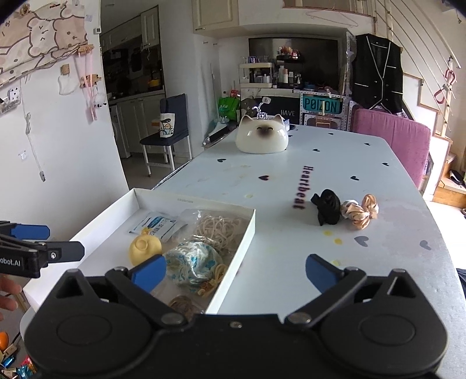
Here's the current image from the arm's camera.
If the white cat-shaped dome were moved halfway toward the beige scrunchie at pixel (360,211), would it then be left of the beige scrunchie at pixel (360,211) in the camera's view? Yes
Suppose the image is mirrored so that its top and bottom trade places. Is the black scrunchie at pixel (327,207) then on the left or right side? Right
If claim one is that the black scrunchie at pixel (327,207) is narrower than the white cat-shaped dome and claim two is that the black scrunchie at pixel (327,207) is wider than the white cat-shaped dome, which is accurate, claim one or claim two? Claim one
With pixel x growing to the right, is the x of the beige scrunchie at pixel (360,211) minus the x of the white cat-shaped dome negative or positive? Positive
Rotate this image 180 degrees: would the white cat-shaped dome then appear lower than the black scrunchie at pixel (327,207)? Yes
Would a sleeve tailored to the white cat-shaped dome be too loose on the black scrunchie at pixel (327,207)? Yes
